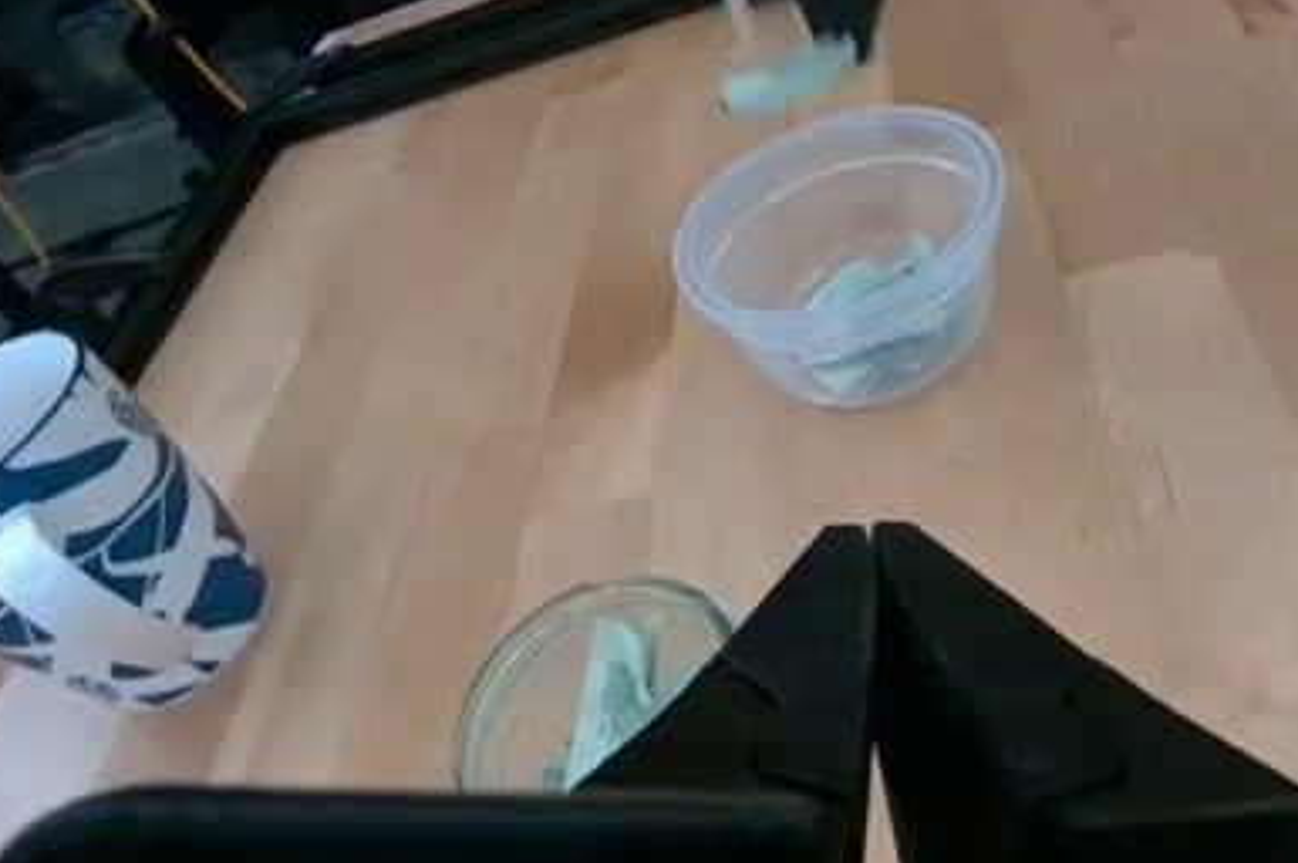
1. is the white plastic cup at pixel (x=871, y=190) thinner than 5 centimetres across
No
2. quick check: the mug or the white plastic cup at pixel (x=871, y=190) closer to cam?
The mug
